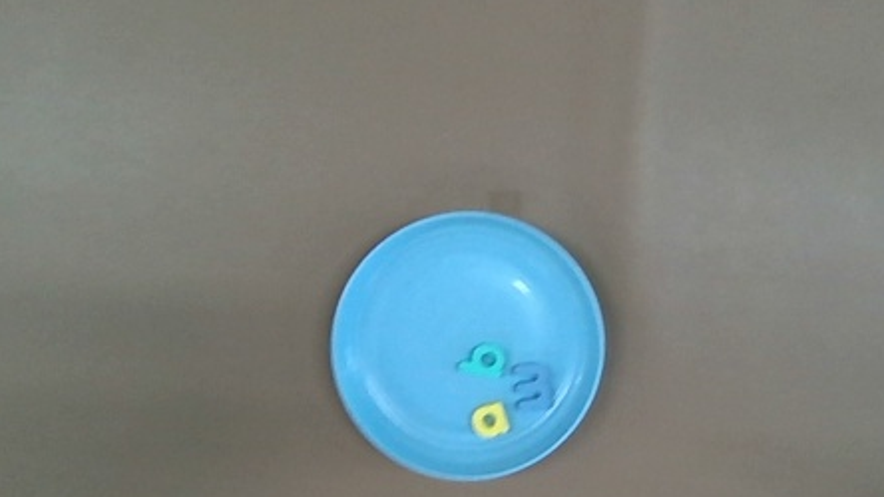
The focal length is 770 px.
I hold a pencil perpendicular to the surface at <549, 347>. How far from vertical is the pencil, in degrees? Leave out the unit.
6

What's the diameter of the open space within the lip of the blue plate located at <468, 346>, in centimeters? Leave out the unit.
18.8

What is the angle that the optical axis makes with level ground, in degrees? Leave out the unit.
87

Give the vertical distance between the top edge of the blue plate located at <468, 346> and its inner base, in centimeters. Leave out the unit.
1.8

